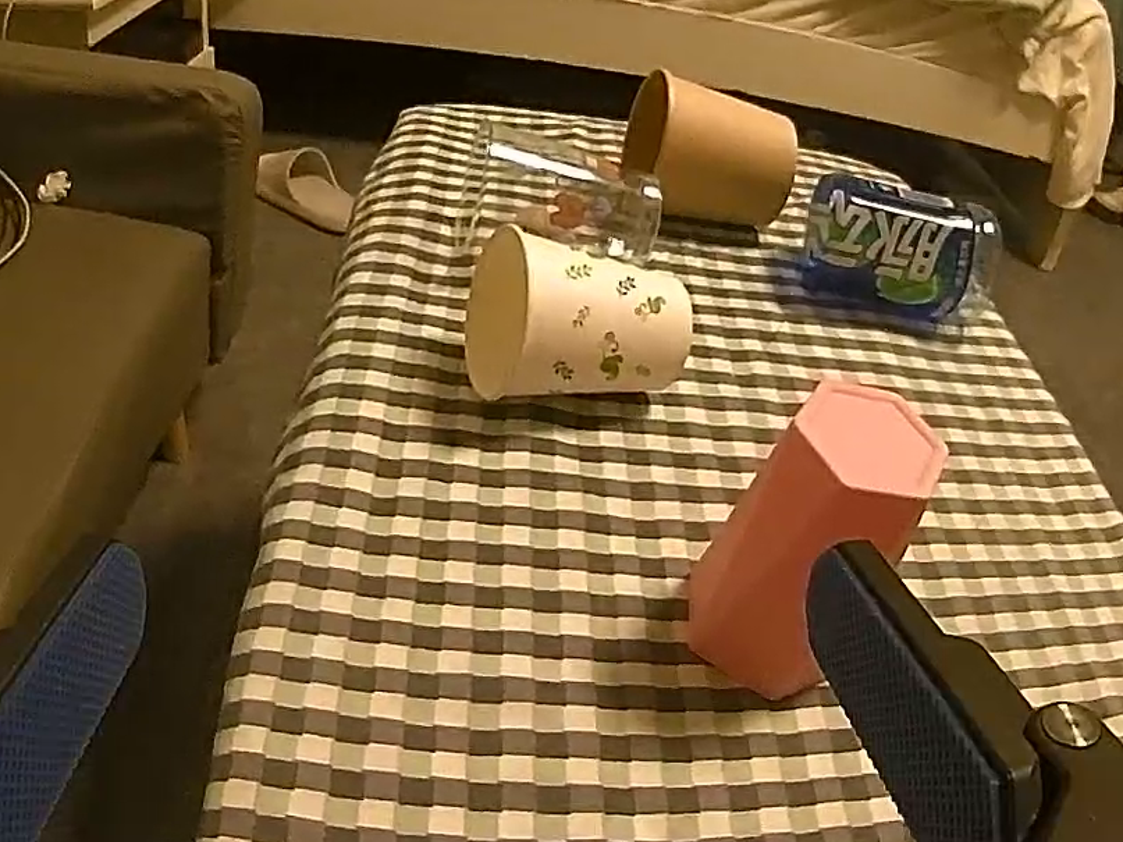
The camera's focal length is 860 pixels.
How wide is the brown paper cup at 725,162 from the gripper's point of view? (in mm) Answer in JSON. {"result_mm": 75}
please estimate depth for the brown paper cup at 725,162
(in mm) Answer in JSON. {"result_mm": 466}
